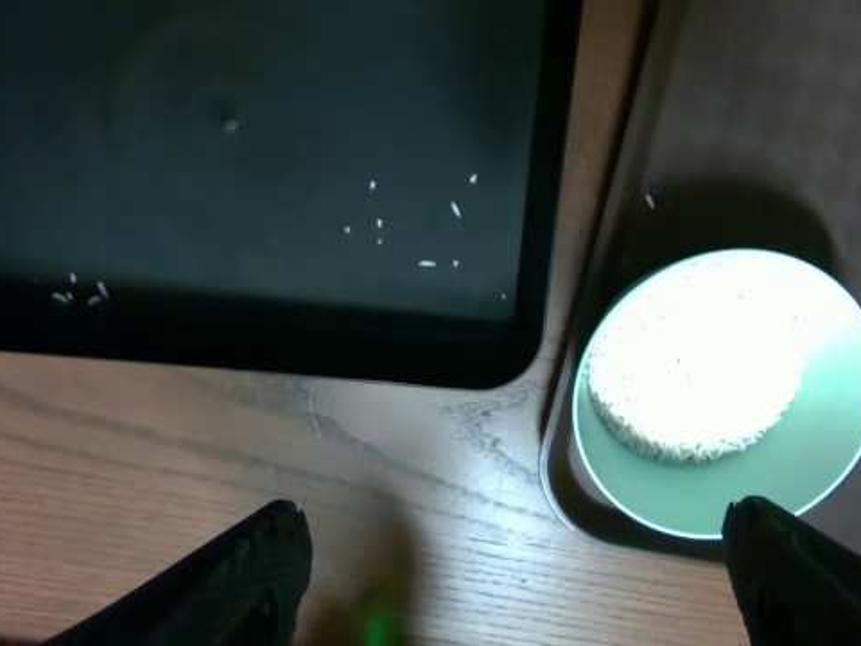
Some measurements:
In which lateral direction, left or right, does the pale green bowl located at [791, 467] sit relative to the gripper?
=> right
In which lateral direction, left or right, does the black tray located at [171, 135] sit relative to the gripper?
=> left
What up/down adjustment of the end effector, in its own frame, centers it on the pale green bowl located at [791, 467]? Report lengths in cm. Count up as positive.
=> -9.7
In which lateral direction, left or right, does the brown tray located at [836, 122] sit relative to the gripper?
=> right
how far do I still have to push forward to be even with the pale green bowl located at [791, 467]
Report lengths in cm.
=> 13.1
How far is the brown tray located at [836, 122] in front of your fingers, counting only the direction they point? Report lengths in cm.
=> 17.9
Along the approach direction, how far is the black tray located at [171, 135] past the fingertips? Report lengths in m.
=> 0.172
